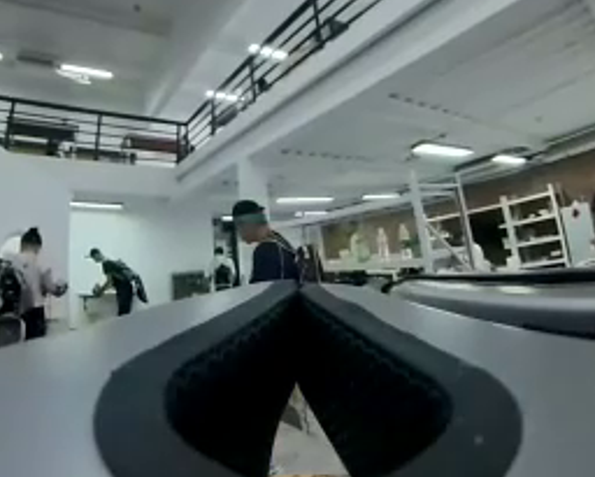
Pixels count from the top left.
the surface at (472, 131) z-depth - 162.5in
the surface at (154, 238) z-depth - 224.0in
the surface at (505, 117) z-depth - 147.5in
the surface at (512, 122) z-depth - 155.9in
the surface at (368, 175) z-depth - 204.2in
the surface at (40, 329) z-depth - 117.6in
